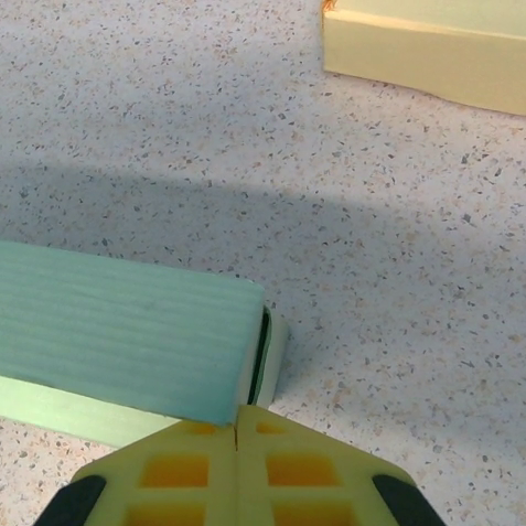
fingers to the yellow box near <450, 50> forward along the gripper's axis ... 0.154 m
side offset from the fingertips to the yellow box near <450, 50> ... right: 0.099 m
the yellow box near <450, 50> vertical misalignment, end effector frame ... up: 0.076 m
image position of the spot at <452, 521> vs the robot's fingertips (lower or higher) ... lower
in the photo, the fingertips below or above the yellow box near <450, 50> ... below
